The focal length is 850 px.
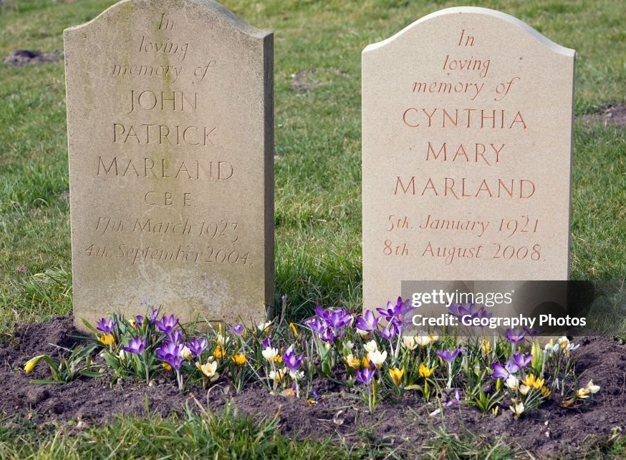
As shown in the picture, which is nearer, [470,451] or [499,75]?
[470,451]

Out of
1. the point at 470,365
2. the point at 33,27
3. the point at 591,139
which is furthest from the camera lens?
the point at 33,27

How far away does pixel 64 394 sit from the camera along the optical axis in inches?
134

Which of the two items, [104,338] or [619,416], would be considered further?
[104,338]

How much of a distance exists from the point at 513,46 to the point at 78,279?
2.27 meters

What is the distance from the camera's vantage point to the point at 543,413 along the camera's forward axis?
3142 mm

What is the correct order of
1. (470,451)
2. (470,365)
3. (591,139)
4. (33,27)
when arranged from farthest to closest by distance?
(33,27), (591,139), (470,365), (470,451)

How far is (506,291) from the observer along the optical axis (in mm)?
3691

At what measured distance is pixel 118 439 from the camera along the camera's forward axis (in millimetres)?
2955

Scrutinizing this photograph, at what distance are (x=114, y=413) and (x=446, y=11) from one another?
6.79 feet

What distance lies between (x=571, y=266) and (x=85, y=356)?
7.86 ft

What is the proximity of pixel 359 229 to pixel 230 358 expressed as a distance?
5.56 feet

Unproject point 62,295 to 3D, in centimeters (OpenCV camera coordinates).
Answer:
(-125, 33, 427)

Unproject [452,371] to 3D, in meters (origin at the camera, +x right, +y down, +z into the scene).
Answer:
(0.55, 0.56, 3.36)

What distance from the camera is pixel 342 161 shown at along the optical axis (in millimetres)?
6128

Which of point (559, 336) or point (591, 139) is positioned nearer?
point (559, 336)

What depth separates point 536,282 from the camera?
3663mm

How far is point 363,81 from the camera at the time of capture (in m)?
3.61

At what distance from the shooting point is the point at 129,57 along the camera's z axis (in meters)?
3.76

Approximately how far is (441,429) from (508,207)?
1.08 m

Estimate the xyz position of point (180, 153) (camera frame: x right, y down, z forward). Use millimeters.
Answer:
(-595, -343, 3803)

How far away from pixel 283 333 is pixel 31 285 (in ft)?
4.60

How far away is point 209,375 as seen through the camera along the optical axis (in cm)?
334
